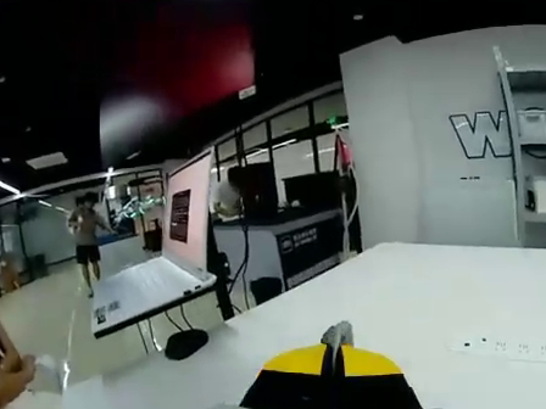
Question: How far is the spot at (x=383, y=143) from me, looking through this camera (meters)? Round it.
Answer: The camera is 2.37 meters from the spot at (x=383, y=143).

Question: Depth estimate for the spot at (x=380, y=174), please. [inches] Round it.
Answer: Around 95 inches.

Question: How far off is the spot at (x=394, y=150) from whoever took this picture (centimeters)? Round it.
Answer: 229 centimeters, roughly.

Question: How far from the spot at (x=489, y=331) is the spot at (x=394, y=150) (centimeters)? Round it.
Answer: About 230 centimeters.

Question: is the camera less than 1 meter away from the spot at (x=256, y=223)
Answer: No

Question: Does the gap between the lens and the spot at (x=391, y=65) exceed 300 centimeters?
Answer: No

